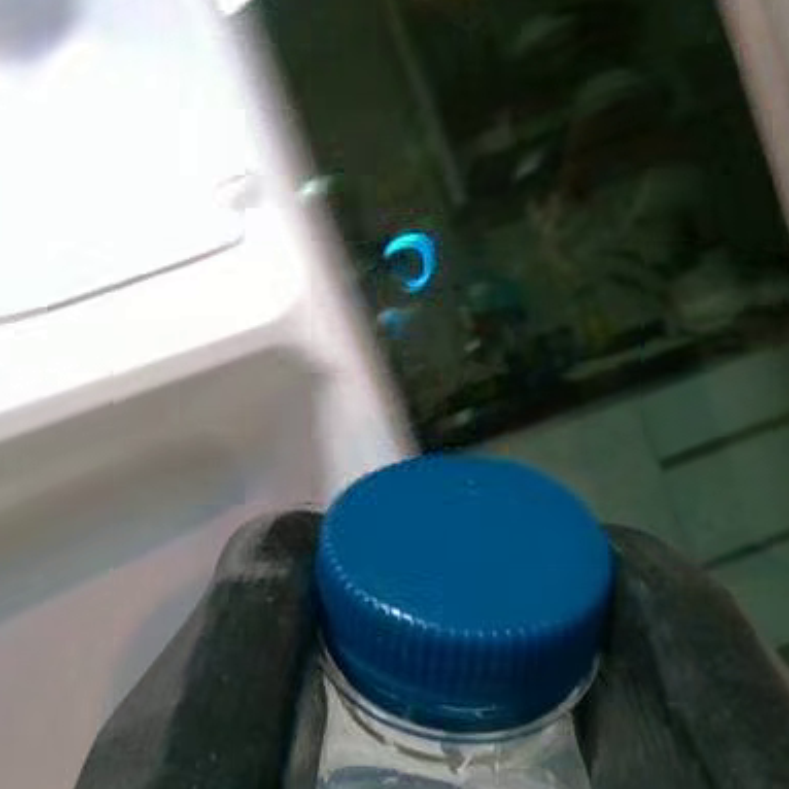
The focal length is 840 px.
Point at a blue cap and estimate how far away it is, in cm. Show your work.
Location: (466, 569)
Opposite edges: (320, 595), (608, 595)
Apparent size = 608 - 320 = 288 px
Real size: about 2.6 cm
Distance = focal length * real size / apparent size = 840 * 2.6 / 288 = 7.6 cm
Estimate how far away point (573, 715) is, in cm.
8.5
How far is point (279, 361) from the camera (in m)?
0.237
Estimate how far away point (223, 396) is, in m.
0.232
